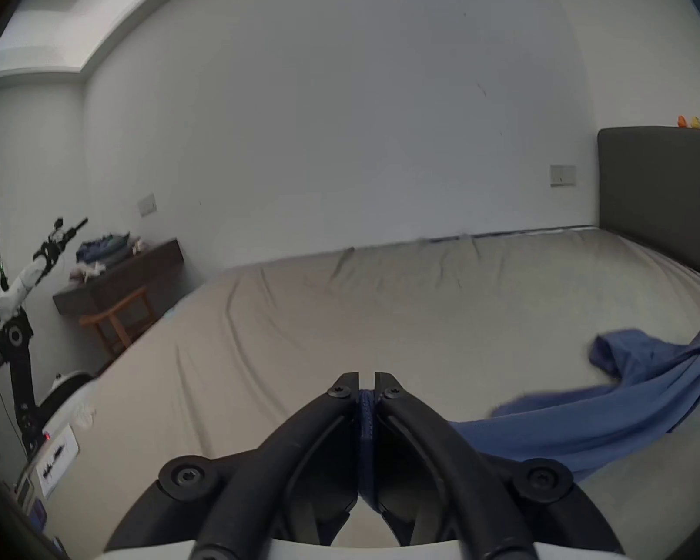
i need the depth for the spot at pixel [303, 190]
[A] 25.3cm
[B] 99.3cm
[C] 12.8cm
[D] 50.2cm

[B]

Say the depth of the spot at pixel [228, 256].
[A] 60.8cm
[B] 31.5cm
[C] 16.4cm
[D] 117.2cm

[D]

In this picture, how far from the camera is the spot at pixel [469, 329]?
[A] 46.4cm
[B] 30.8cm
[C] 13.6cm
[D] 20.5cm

[A]

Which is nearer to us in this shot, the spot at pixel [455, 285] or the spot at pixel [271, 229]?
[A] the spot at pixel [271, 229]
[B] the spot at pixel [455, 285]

[B]

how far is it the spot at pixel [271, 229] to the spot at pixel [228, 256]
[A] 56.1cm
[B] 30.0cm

[B]

